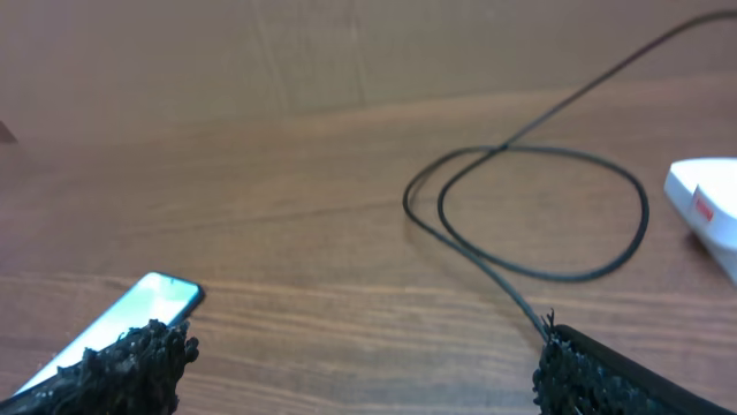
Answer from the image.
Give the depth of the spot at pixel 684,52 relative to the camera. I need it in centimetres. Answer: roughly 47.0 centimeters
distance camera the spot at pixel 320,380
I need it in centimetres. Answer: roughly 24.4 centimeters
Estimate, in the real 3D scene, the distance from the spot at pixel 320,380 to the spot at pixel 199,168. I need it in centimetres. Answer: roughly 39.6 centimeters
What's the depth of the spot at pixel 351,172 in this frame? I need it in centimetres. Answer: roughly 44.6 centimeters
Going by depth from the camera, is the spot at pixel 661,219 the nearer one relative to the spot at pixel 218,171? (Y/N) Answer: Y
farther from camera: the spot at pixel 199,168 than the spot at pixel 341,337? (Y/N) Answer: Y
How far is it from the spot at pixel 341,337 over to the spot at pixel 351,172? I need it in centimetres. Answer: roughly 22.3 centimeters
